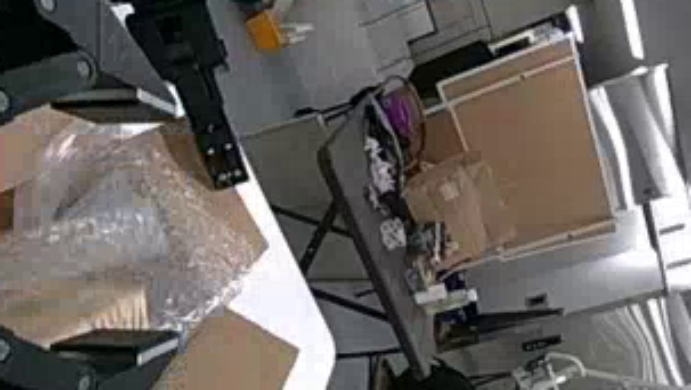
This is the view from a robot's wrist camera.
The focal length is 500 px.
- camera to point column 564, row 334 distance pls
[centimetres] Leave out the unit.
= 465.8
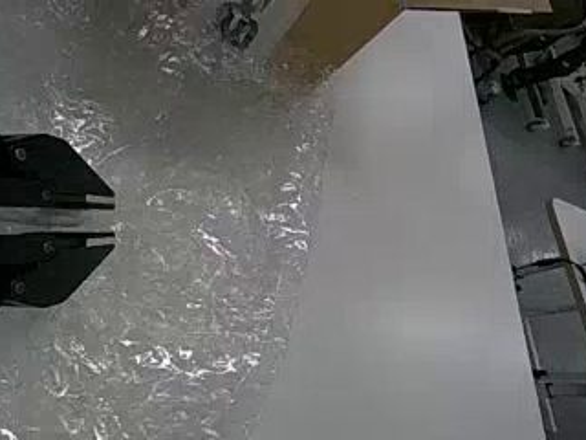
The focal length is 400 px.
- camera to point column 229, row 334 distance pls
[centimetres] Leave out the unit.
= 19.6
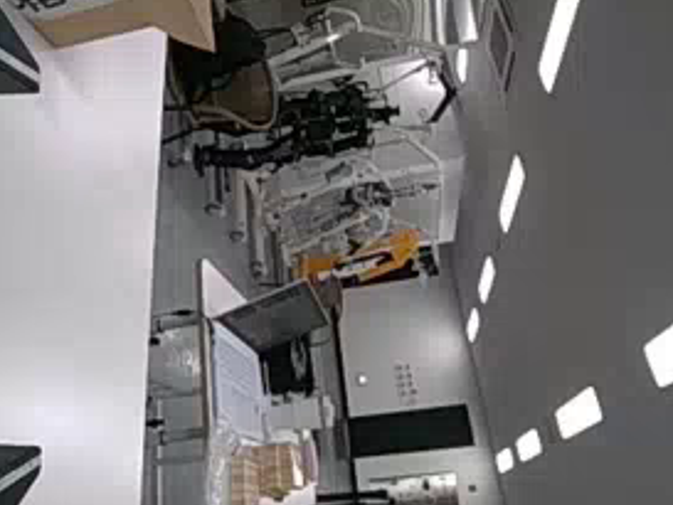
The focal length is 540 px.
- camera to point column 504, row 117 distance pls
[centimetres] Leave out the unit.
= 511.5
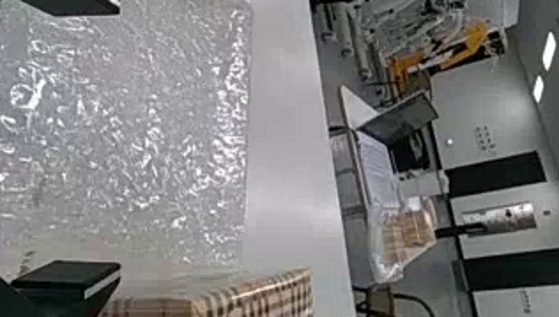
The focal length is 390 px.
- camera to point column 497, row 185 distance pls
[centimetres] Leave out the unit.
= 586.2
